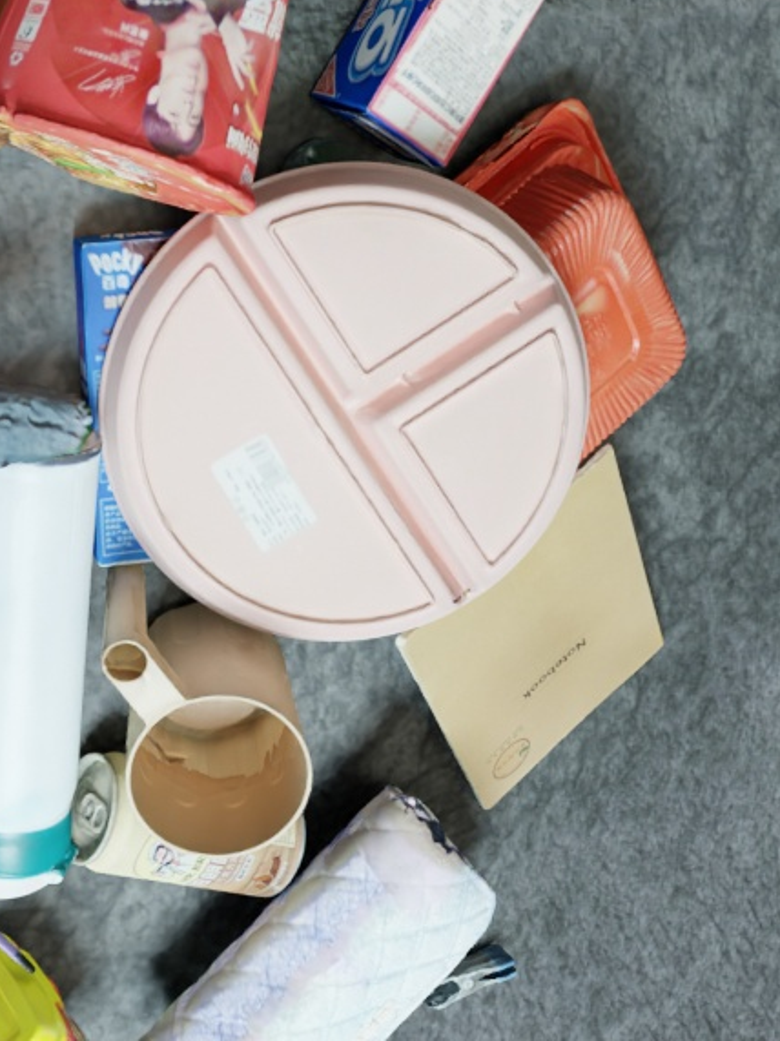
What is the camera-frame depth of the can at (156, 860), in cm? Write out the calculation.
Opposite edges: (74, 808), (305, 844)
Physical span across the line of sight ≈ 11.8 cm
Span in pixels = √((305 - 74)² + (844 - 808)²) = 234 px
Focal length ≈ 1670 px
Distance = focal length × physical span / span in pixels = 1670 × 11.8 / 234 = 84.2 cm
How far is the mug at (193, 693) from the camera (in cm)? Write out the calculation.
Opposite edges: (141, 566), (203, 854)
Physical span across the line of sight ≈ 13.9 cm
Span in pixels = √((203 - 141)² + (854 - 566)²) = 295 px
Distance = focal length × physical span / span in pixels = 1670 × 13.9 / 295 = 78.7 cm
